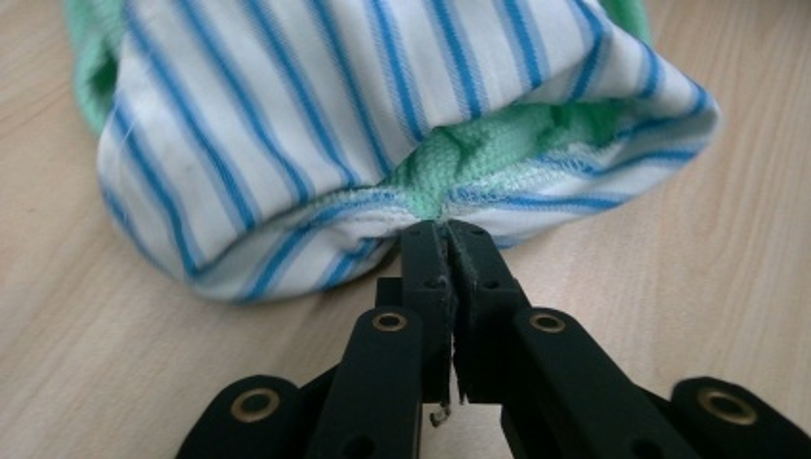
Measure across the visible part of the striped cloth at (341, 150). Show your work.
True span ≈ 13.1 cm
Edges: (100, 150), (699, 150)
Apparent span = 699 - 100 = 599 px
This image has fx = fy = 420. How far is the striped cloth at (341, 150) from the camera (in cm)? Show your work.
Depth = focal length × true span / apparent span = 420 × 13.1 / 599 = 9.2 cm
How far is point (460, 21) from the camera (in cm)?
9.7
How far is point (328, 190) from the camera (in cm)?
8.9
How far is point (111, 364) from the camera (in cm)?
9.8
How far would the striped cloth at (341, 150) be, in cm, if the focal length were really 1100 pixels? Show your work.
Depth = focal length × true span / apparent span = 1100 × 13.1 / 599 = 24.1 cm
